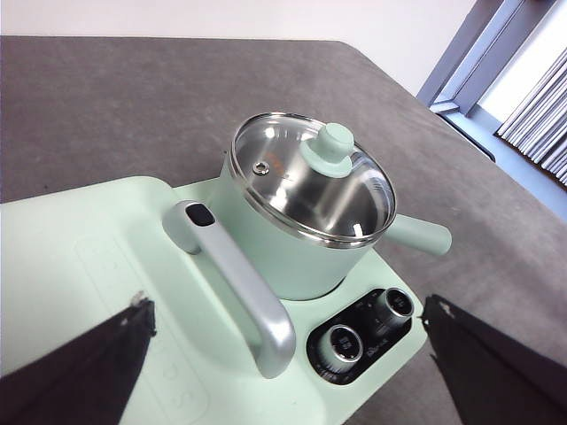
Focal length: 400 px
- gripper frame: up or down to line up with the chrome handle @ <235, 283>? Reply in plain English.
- Move down.
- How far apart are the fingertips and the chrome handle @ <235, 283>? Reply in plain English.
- It's 151 millimetres.
